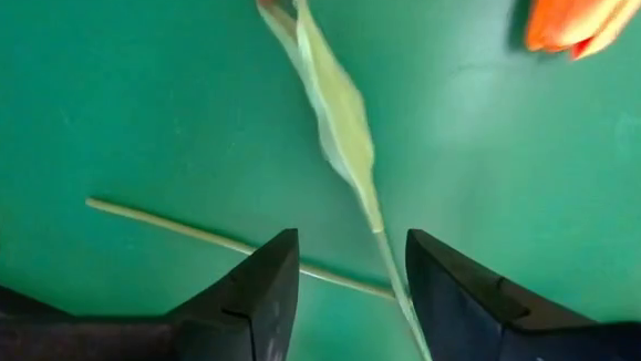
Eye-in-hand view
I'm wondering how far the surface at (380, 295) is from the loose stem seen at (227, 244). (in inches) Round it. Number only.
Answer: 4
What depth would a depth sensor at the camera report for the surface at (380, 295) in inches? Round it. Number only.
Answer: 8
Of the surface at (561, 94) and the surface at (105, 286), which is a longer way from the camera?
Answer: surface at (105, 286)
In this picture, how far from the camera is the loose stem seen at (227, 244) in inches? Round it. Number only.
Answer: 8
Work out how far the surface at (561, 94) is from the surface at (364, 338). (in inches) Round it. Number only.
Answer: 7
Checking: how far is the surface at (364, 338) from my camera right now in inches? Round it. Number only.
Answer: 8
